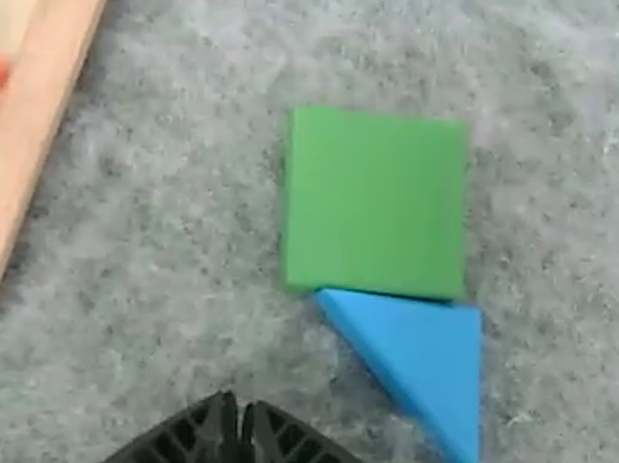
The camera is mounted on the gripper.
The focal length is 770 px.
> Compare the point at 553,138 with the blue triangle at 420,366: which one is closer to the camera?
It looks like the blue triangle at 420,366 is nearer.
